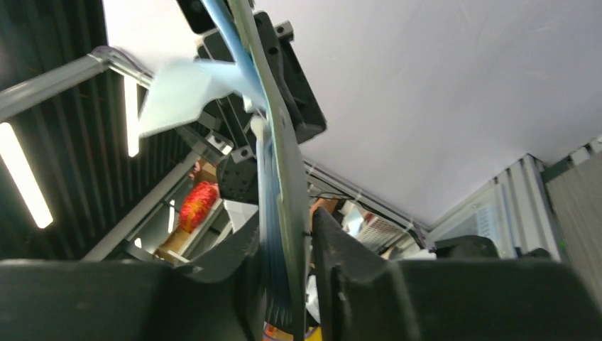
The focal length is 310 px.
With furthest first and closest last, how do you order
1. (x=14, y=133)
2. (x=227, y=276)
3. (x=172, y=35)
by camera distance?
(x=14, y=133) → (x=172, y=35) → (x=227, y=276)

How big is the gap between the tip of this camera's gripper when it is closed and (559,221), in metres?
0.476

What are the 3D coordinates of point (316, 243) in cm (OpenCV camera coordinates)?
(0.8, 2.7, 12.0)

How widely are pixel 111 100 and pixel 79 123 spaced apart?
0.340 meters

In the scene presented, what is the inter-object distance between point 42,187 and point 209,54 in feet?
9.862

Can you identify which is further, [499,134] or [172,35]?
[172,35]

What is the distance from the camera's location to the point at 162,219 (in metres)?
4.131

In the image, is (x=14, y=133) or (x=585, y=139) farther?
(x=14, y=133)

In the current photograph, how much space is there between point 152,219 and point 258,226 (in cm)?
446.9

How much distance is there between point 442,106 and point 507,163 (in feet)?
0.579

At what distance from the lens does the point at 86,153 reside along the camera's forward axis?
2.733 m

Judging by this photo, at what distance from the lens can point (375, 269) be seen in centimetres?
7.3

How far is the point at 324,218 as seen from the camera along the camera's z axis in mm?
122

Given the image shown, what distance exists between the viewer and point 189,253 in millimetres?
3751

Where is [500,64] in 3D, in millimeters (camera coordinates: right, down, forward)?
(326, -177, 488)

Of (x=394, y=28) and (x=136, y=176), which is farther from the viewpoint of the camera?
(x=136, y=176)

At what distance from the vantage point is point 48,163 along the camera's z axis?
2393 mm

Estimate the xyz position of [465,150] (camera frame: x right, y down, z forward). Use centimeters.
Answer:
(33.4, -4.6, 60.6)

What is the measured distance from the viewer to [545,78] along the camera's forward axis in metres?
0.478

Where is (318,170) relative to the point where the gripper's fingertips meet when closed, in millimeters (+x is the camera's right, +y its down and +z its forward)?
(55, -28, 606)

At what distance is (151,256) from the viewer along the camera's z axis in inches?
148.29

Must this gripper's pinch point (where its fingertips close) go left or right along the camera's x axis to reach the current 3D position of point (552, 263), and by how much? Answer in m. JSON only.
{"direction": "right", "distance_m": 0.032}

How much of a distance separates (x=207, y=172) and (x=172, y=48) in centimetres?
368.2

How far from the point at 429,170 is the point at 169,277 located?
696 mm

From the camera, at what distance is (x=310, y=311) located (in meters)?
0.517

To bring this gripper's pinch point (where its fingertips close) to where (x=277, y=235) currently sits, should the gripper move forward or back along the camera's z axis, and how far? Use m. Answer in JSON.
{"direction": "back", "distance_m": 0.044}

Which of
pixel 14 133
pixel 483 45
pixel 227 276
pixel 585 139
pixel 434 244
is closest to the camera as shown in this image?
pixel 227 276
